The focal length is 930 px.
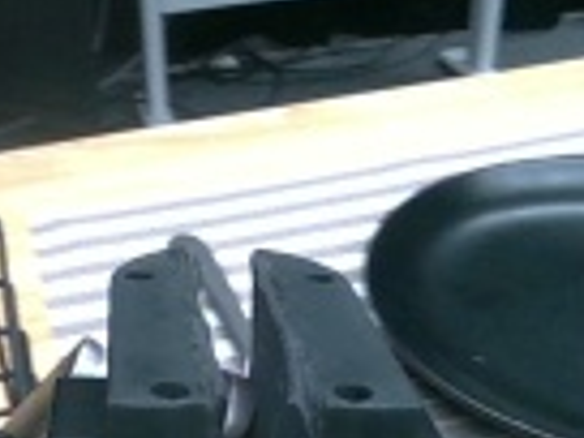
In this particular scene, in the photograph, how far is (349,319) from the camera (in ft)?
0.309

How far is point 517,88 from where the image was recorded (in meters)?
0.625

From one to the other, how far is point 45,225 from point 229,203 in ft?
0.325

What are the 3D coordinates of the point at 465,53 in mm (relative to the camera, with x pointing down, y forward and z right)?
(-375, 2261, 384)

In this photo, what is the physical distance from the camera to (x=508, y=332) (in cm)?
39.6

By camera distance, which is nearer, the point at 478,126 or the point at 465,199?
the point at 465,199

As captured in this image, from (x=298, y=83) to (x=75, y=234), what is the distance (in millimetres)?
1732

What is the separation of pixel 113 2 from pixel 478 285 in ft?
5.499

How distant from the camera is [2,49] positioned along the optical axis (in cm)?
175.0

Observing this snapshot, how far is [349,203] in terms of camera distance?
1.646 feet

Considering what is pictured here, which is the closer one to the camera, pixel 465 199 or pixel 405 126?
pixel 465 199

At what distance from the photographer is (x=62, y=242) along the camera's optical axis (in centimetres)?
46.7

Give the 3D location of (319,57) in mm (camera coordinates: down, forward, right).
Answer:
(-382, 2297, 55)

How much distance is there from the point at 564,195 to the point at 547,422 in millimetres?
160

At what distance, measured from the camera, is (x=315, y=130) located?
0.576 m

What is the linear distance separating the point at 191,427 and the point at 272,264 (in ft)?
0.104

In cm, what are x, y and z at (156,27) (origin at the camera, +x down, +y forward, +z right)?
(-37.8, 185.3, -27.3)

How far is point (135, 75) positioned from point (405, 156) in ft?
5.100

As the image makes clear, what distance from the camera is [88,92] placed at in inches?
67.80

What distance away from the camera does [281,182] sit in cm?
52.0
